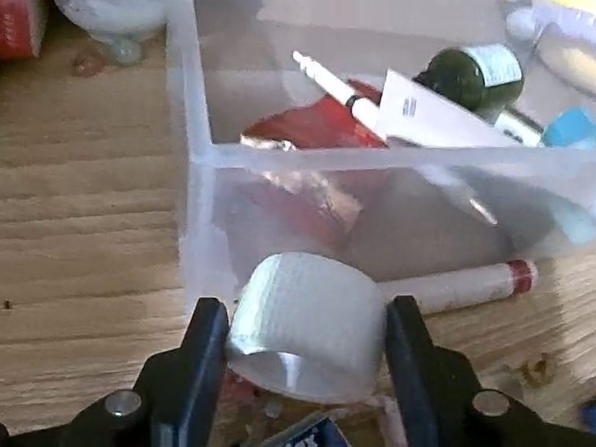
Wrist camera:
Q1. Adding atmospheric haze in post, where far objects fade toward gray, which of the white tape roll or the dark green bottle @ <481, 78> would keep more of its original color?
A1. the white tape roll

Q2. Of the dark green bottle @ <481, 78> or the white tape roll, which would a right-moving sweep hit last?
A2. the dark green bottle

Q3. To increase the gap between the white tape roll and the dark green bottle @ <481, 78> by moving only the white tape roll, do I sweep it right or left in the image?
A3. left

Q4. If an ultrasonic sensor beside the lens pinged both, which echo would return first: the dark green bottle @ <481, 78> or the white tape roll?
A4. the white tape roll

